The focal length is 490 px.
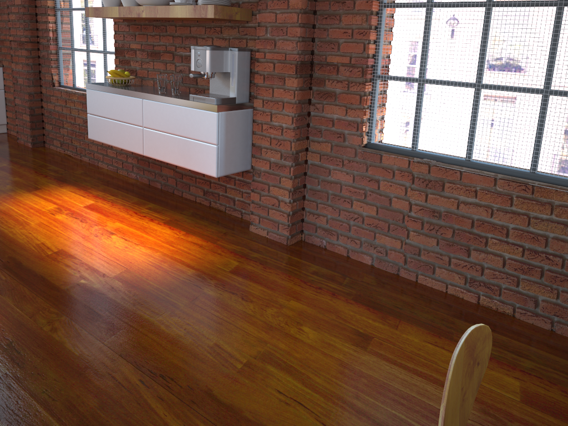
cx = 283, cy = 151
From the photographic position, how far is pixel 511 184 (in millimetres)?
2334

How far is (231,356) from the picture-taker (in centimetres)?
202

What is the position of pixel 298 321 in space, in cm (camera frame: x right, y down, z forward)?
(7, 80, 229)

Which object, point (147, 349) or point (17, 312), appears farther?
point (17, 312)

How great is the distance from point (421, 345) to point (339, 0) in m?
1.87

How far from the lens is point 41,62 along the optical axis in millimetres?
5298

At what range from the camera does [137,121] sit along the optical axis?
3684 millimetres

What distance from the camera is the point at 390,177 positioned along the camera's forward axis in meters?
2.75

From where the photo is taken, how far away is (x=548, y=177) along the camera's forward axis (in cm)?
230

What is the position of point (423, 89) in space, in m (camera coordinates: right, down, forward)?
(0.76, -0.34, 2.65)

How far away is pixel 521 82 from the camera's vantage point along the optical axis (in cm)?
606

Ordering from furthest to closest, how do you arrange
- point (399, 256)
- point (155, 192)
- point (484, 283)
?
point (155, 192), point (399, 256), point (484, 283)

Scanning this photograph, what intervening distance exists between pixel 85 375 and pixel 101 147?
3.20 m

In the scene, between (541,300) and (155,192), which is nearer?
(541,300)

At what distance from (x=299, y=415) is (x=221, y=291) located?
0.92 meters

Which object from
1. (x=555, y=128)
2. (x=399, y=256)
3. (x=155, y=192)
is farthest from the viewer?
(x=555, y=128)

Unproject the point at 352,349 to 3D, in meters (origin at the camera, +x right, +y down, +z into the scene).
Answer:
(0.30, 0.85, 2.10)

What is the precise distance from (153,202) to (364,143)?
1835 millimetres

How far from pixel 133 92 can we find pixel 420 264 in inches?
93.1

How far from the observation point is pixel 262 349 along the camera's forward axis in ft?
6.80

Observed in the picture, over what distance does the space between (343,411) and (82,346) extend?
1.10 metres

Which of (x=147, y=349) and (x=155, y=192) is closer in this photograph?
(x=147, y=349)

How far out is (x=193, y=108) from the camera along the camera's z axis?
3.24 m
